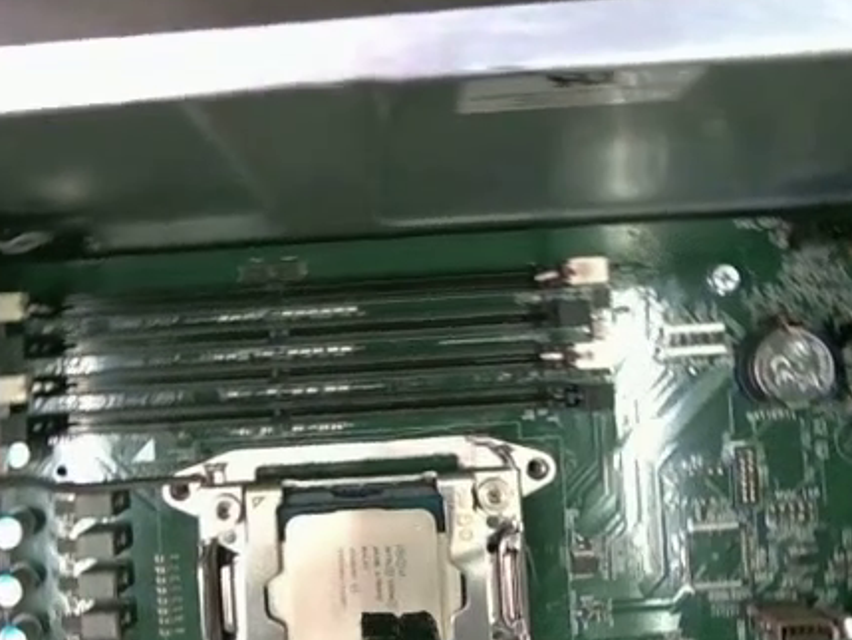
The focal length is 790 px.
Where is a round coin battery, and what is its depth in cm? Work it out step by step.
Position in the image: (791, 364)
Edge pixels: (739, 364), (837, 364)
Span in the image = 837 - 739 = 98 px
True span: about 2.4 cm
Depth = focal length * true span / span in the image = 790 * 2.4 / 98 = 19.3 cm
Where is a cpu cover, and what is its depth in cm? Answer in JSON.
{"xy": [503, 585], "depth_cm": 20.0}
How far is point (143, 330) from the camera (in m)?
0.208
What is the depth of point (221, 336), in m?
0.208
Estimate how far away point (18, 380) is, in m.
0.191
